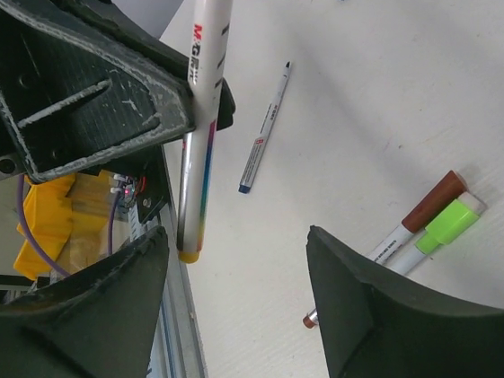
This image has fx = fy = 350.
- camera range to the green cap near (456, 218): 19.0 cm
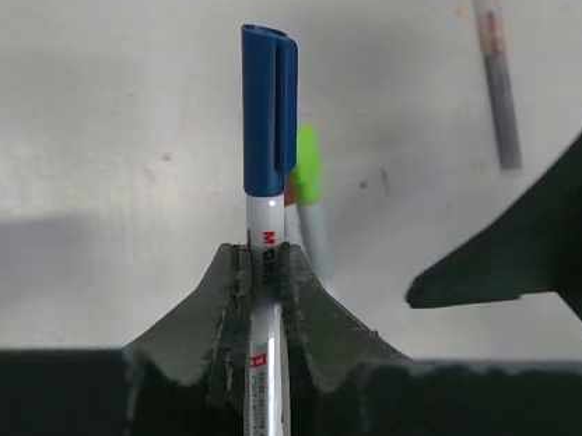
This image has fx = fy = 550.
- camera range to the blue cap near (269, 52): 12.7 cm
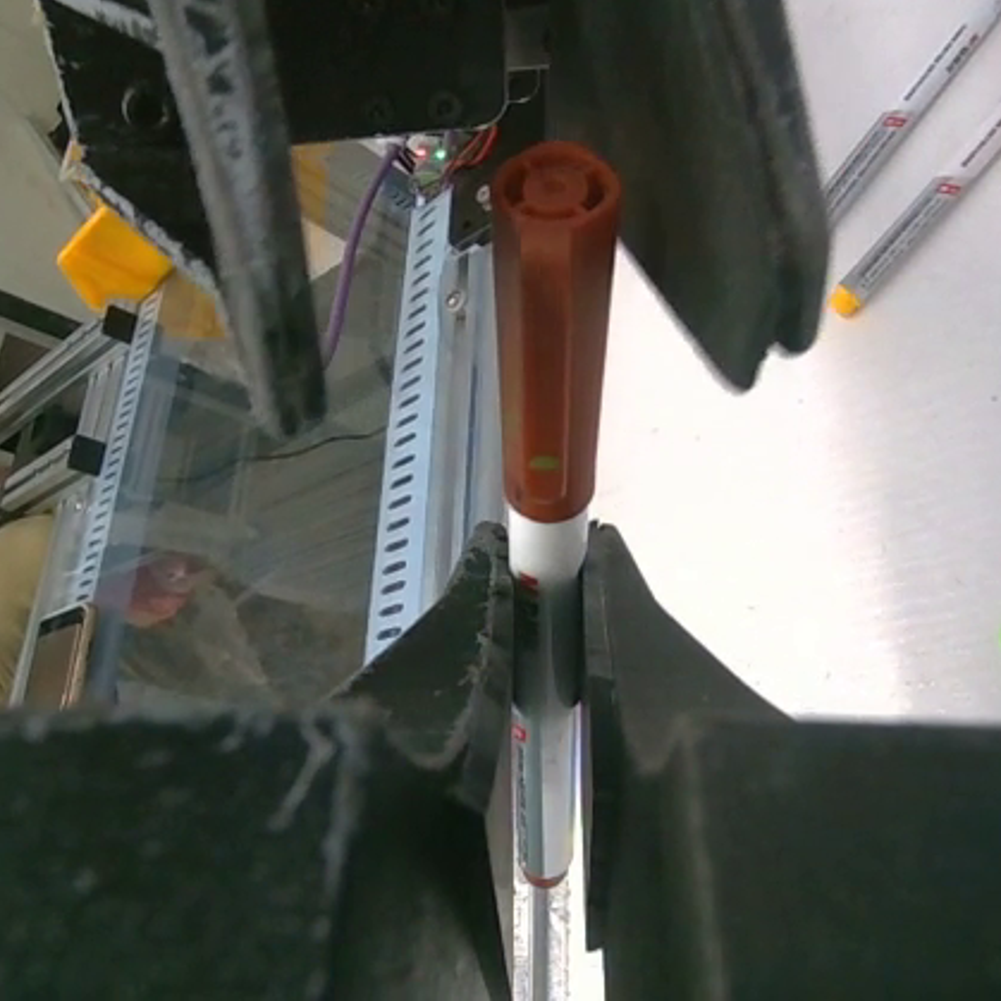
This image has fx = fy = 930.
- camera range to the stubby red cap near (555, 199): 8.5 cm
